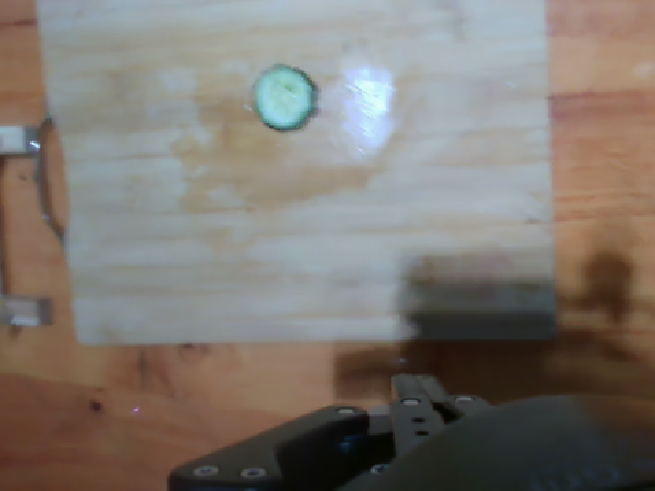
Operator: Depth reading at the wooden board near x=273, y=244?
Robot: 422mm
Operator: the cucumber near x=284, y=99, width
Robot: 40mm
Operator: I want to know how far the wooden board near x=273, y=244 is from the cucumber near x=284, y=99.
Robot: 97mm
